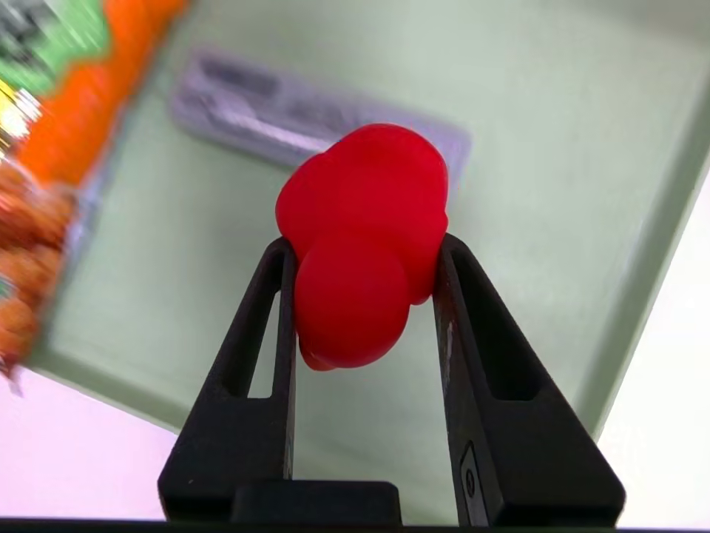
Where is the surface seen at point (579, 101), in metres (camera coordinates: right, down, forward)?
(0.091, -0.068, 0.203)

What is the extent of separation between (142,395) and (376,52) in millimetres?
185

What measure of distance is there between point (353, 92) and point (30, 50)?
0.123 m

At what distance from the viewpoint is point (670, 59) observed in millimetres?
201

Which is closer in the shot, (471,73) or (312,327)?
(312,327)

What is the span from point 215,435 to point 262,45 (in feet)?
0.609

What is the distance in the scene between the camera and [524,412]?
0.075 m

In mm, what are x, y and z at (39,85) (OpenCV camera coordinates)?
(-115, -66, 166)

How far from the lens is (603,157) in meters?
0.203

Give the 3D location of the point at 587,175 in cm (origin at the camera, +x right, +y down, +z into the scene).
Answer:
(9.5, -3.7, 20.3)

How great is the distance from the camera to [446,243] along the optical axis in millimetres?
114

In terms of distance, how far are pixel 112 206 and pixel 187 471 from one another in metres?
0.180

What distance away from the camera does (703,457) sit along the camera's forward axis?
0.667ft

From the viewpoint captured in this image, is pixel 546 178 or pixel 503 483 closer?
pixel 503 483

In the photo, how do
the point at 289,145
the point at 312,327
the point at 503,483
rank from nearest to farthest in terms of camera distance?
1. the point at 503,483
2. the point at 312,327
3. the point at 289,145

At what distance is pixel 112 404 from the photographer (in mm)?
209

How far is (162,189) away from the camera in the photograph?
212 mm

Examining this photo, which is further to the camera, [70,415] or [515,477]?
[70,415]

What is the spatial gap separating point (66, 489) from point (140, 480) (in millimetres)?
38

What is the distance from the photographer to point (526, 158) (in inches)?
8.04

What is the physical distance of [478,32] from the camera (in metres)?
0.205

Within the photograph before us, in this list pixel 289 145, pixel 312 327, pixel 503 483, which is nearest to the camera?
pixel 503 483

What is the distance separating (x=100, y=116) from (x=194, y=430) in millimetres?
162
